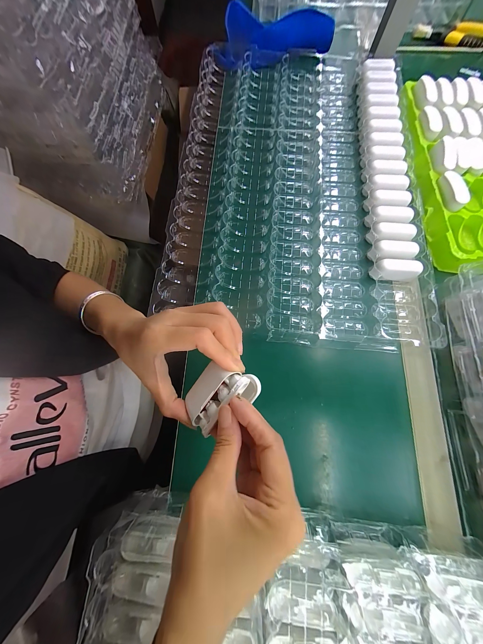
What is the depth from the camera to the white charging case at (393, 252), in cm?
31.8
